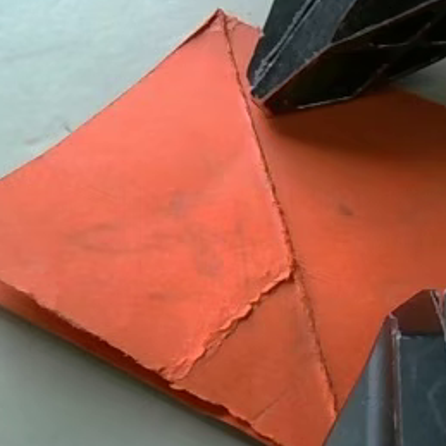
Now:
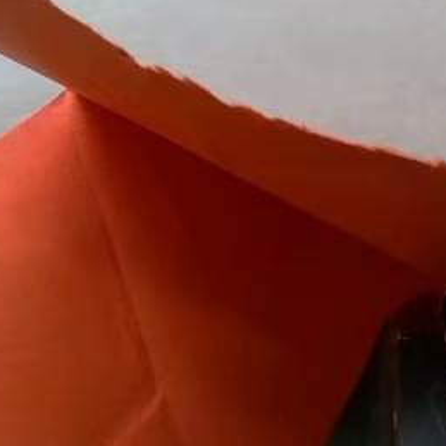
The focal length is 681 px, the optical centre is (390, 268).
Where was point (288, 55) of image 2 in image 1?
out of view
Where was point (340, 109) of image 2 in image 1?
out of view
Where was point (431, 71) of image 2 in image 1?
out of view
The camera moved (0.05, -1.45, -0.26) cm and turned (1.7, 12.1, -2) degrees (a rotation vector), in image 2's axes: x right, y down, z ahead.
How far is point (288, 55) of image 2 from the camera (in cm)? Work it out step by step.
In image 1: out of view, so can't triangulate
Depth by eye ≈ 15.3 cm
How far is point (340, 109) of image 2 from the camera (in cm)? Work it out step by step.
In image 1: out of view, so can't triangulate
Depth by eye ≈ 14.8 cm
